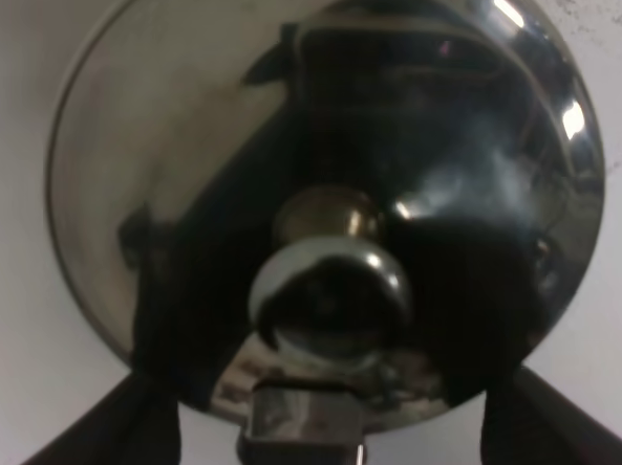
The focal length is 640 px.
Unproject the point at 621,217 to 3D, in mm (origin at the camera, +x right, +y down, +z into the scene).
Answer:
(87, -4, 181)

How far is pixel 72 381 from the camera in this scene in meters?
0.209

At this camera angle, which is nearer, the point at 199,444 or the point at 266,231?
the point at 266,231

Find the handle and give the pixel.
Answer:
(302, 435)

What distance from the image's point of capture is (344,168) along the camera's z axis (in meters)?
0.080

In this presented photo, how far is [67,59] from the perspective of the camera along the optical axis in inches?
6.38

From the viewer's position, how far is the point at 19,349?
20.3cm

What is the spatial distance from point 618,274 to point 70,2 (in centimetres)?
16.7

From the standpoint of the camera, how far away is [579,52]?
0.161 metres

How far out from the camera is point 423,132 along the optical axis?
0.264ft

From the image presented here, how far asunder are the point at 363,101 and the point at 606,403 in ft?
0.569

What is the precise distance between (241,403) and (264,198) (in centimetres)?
3.2

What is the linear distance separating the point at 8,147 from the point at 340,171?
0.418 ft

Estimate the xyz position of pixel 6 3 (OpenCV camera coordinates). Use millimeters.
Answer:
(-75, -56, 157)

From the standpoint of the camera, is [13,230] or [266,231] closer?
[266,231]

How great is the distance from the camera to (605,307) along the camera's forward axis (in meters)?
0.194

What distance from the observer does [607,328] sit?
0.647 feet
